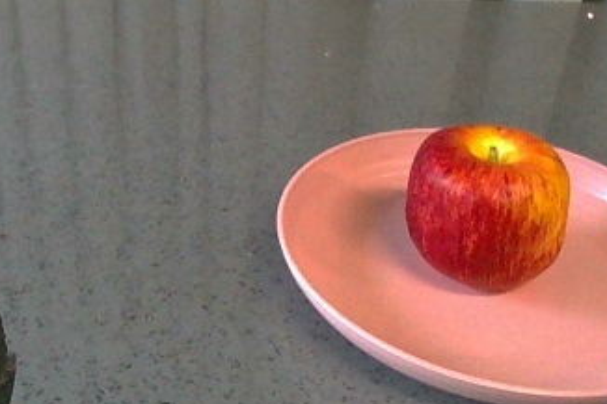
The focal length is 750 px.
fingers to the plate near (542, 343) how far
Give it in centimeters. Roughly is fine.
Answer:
The fingertips are 25cm from the plate near (542, 343).
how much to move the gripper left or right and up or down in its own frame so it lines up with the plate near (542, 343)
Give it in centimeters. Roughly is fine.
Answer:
The gripper should go 12cm right and 15cm down.
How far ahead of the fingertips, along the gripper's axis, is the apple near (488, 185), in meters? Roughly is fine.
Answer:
Still 0.18m.
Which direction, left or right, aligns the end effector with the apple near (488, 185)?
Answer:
The apple near (488, 185)? right.
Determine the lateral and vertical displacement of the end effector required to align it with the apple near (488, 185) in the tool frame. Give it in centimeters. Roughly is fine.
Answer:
Move 9cm right and 9cm down.
